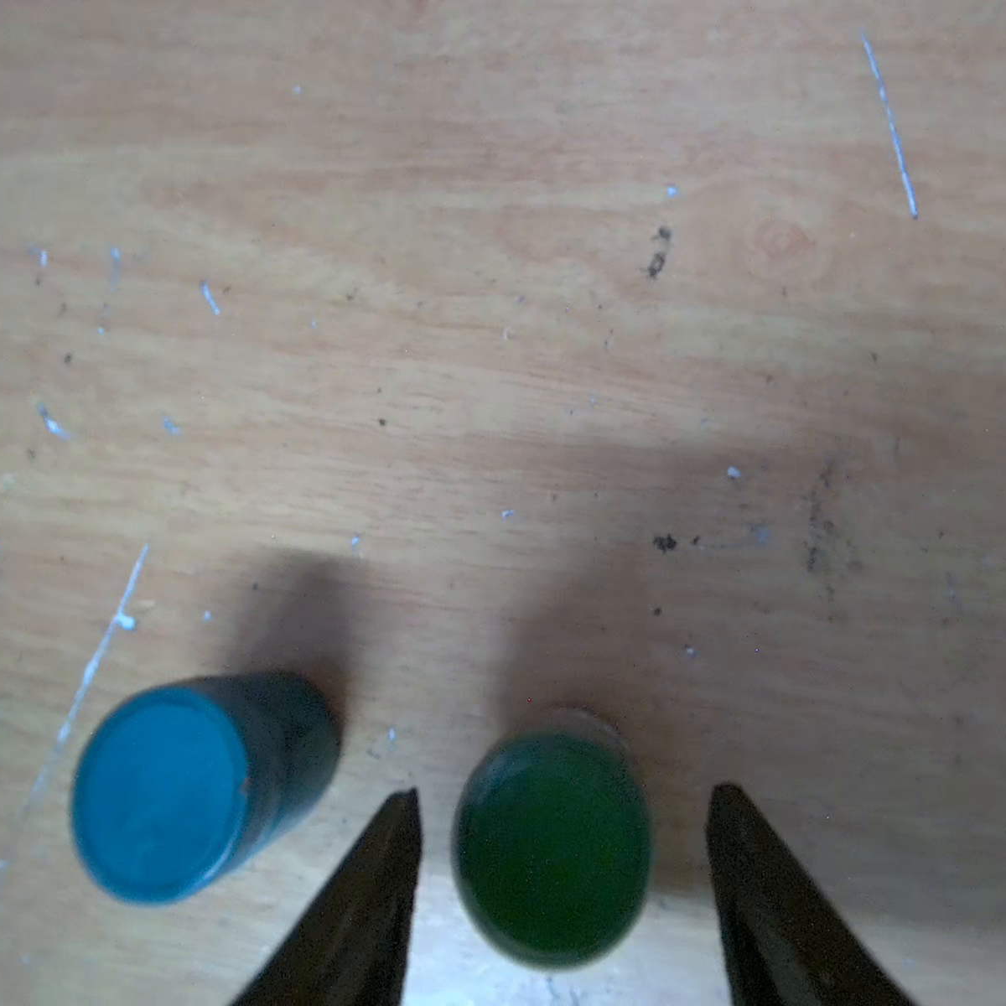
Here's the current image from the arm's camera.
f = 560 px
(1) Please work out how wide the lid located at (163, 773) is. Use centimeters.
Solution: 2.9 centimeters
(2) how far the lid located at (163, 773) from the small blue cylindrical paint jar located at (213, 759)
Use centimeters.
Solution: 0.9 centimeters
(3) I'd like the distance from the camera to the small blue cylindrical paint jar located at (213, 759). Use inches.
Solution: 3.7 inches
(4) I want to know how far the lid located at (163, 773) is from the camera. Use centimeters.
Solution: 9.4 centimeters
